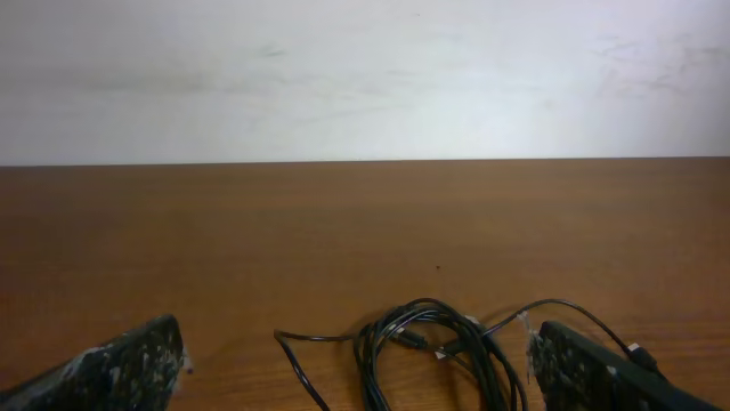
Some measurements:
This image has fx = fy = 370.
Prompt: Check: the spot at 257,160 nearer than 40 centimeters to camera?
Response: No

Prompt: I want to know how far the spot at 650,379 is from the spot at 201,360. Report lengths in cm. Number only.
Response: 29.4

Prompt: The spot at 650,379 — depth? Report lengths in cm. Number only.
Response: 6.5

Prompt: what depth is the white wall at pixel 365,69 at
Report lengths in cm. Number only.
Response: 56.9

